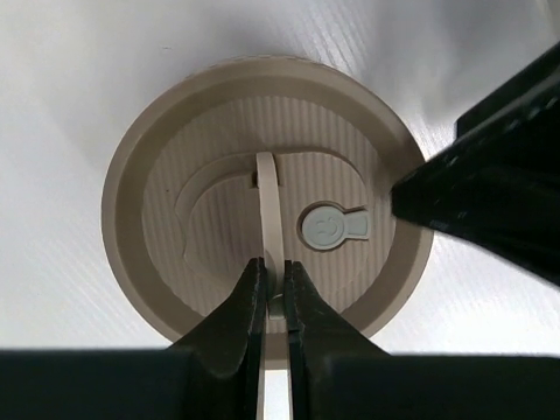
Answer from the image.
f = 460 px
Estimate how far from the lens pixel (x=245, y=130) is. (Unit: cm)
14.8
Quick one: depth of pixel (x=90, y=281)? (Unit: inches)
9.1
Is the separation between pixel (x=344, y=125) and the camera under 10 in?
Yes
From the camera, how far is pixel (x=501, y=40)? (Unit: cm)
19.4
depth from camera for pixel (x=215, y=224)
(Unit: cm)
15.8
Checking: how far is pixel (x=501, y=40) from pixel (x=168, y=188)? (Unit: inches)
6.1
